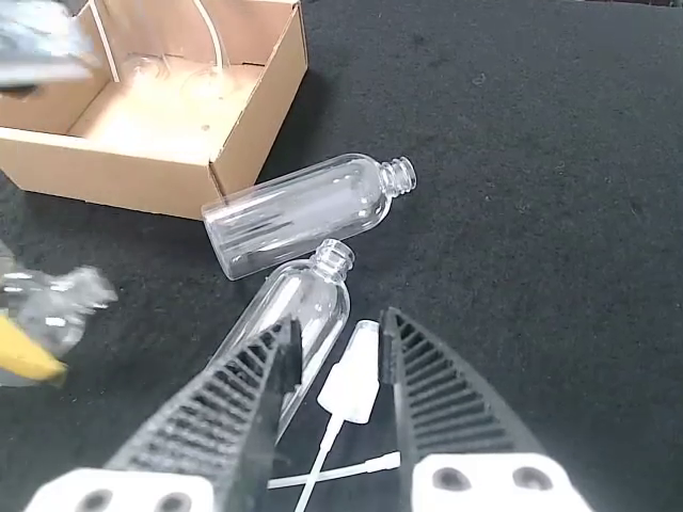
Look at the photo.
From where the picture was taken, the spot at pixel [126, 179] is about 0.254 m away.
From where the picture was taken, the spot at pixel [461, 260] is about 0.248 m away.
From where the picture was taken, the spot at pixel [488, 92] is about 0.311 m away.
